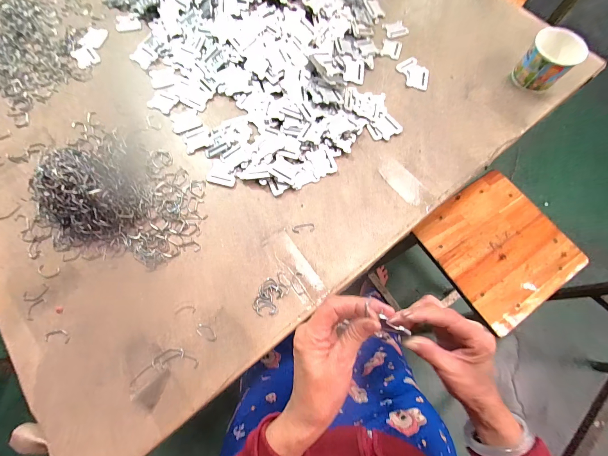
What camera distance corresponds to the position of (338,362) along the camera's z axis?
234mm

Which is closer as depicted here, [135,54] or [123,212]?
[123,212]

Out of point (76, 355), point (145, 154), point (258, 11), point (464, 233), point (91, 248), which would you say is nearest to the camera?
point (76, 355)

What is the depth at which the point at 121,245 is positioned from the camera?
17.41 inches

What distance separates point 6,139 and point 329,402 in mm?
710

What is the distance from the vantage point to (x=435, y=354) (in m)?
0.26

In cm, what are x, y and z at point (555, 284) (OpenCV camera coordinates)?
(55.0, 12.2, 59.7)

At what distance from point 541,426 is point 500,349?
32.6cm

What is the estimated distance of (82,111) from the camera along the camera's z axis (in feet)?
1.76

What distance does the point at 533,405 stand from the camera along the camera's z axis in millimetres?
1088

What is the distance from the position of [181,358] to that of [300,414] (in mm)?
233

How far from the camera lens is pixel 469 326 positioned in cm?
25.9

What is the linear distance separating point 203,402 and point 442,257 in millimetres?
537

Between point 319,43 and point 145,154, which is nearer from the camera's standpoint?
point 145,154

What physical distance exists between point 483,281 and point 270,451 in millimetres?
558

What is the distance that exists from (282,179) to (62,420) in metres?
0.46

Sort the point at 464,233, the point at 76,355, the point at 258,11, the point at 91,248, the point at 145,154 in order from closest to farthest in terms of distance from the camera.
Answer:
the point at 76,355 → the point at 91,248 → the point at 145,154 → the point at 258,11 → the point at 464,233

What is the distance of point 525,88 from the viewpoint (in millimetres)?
569

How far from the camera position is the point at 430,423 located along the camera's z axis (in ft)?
1.45

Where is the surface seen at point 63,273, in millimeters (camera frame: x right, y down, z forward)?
(-376, 72, 428)

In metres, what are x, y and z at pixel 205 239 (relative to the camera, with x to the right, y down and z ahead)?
(-0.162, 0.018, 0.452)

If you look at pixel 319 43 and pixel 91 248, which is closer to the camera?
pixel 91 248

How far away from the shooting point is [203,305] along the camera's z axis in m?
0.42
